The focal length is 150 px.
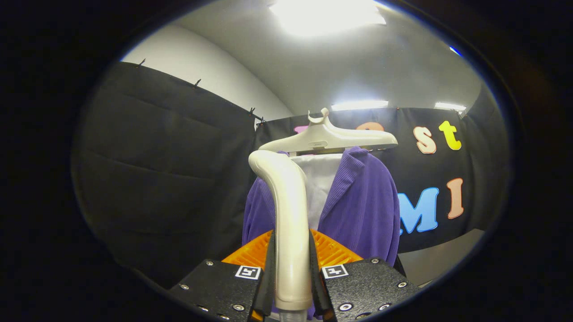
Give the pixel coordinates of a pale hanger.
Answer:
[329,138]

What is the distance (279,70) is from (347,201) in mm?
2500

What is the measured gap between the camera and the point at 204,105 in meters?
0.81

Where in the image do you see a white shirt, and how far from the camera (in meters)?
(320, 183), 0.301 meters

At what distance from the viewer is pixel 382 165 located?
0.26m

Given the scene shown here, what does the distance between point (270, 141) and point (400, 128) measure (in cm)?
98.7

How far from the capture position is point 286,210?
0.12 m

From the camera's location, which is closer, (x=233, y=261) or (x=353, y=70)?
(x=233, y=261)

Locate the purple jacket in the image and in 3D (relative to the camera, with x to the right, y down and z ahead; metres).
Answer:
(363, 210), at (0.128, 0.089, 0.228)

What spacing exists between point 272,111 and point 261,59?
1105mm

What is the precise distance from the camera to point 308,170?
0.32 m

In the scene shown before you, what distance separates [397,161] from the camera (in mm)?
706

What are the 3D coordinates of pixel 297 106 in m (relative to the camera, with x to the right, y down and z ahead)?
(0.153, -1.543, 3.042)

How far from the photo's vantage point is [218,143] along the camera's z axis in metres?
0.88

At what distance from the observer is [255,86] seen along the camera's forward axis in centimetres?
198.1

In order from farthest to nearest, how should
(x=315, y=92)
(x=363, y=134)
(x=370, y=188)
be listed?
(x=315, y=92) → (x=363, y=134) → (x=370, y=188)

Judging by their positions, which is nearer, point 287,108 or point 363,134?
point 363,134

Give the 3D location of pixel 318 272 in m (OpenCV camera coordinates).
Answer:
(0.016, 0.070, 0.061)

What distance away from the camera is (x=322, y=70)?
6.012 feet

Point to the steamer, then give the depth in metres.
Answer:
(288, 214), 0.116 metres

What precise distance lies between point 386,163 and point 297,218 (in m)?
0.84
